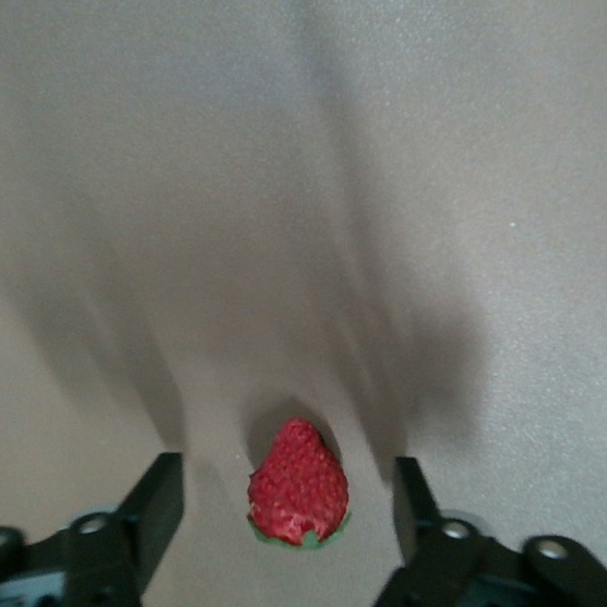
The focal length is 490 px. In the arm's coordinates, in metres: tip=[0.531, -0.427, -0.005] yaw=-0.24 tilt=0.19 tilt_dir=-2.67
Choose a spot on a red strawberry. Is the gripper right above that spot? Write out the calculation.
Red strawberry: at (299, 487)
Spot straight below the gripper: (288, 494)
Gap right in the picture ≈ 0.007 m
Gap up in the picture ≈ 0.013 m
Picture right, in the arm's axes = (cos(yaw), sin(yaw)) = (cos(-0.24), sin(-0.24)) = (0.971, -0.238)
Picture up, in the arm's axes = (-sin(yaw), cos(yaw)) = (0.238, 0.971)
Move = gap right · picture right + gap up · picture up = 0.007 · (0.971, -0.238) + 0.013 · (0.238, 0.971) = (0.010, 0.011) m
Target = tip + move = (0.531, -0.427) + (0.010, 0.011) = (0.541, -0.416) m
Length of the move = √(0.010² + 0.011²) = 0.015 m
Lined up (within 0.02 m)? 0.015 < 0.02, so yes
